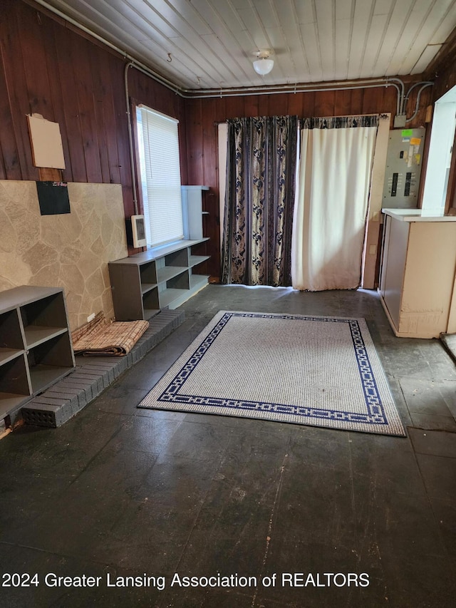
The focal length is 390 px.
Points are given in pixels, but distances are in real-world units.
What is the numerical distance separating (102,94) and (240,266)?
2889 mm

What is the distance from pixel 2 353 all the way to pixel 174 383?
3.66ft

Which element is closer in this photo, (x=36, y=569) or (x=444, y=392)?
(x=36, y=569)

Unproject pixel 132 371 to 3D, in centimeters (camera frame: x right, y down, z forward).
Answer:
(-75, 52, 302)

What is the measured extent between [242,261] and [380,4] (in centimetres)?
335

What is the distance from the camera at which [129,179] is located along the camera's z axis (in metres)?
3.92

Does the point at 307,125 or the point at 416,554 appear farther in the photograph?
the point at 307,125

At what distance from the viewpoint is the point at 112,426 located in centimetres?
232

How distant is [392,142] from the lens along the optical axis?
4.80m

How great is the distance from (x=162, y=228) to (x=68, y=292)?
1908 mm

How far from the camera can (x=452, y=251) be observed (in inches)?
130

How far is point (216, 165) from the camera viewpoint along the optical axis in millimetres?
5434

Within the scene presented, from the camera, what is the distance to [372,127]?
188 inches

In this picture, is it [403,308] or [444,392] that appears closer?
[444,392]

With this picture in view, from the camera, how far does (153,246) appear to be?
4.55 meters

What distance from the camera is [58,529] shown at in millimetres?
1610

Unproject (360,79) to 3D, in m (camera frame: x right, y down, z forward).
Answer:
(1.62, -2.74, 4.71)

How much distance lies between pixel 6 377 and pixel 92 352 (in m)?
0.72

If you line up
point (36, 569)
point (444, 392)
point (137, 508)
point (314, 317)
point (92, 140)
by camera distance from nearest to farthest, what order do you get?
point (36, 569) < point (137, 508) < point (444, 392) < point (92, 140) < point (314, 317)

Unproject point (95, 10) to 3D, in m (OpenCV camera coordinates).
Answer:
(-0.97, -2.13, 2.81)

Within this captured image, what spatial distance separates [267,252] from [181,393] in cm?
322

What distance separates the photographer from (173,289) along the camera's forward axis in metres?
4.92

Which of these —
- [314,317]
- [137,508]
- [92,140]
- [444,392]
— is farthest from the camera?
[314,317]
